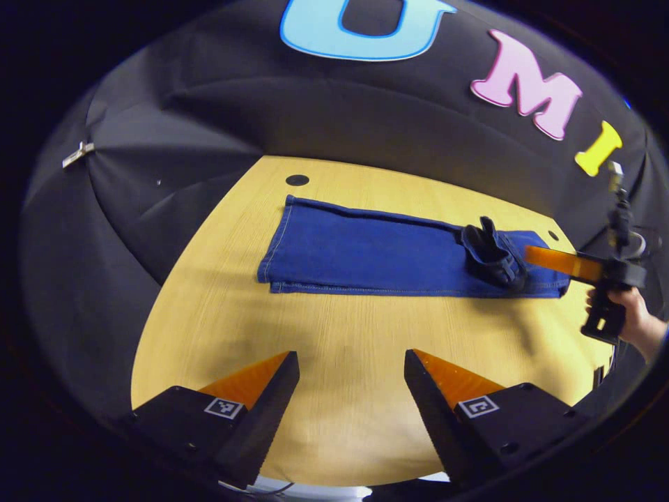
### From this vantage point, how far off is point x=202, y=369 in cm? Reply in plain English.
Approximately 19.6 centimetres.

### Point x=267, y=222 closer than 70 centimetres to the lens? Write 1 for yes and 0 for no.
1

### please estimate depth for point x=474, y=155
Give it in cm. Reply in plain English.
Approximately 44.8 centimetres.

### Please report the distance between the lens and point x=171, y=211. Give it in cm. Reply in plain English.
Estimated at 49.8 centimetres.

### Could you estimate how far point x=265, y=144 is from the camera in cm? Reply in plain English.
It's 50.6 centimetres away.

